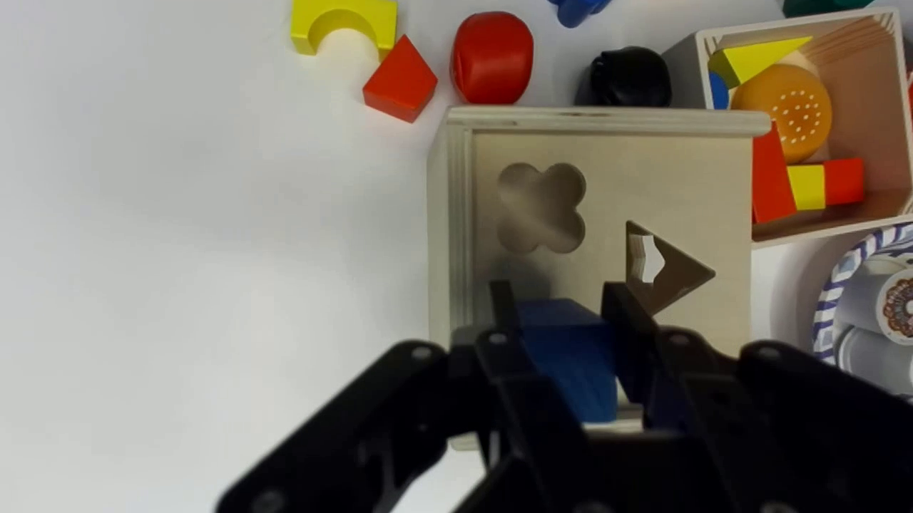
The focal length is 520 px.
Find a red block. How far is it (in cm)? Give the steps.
Location: (397, 90)
Edge pixels: (379, 65), (429, 100)
Size in pixels = sqrt((429 - 379)^2 + (100 - 65)^2) = 61 px
Real size: about 3.4 cm
Depth = focal length * real size / size in pixels = 520 * 3.4 / 61 = 29.0 cm
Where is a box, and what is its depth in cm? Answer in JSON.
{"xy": [851, 54], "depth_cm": 34.5}
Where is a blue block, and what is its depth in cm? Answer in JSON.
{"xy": [565, 332], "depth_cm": 15.6}
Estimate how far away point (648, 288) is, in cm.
23.5
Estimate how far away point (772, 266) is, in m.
0.381
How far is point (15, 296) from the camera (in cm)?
31.7
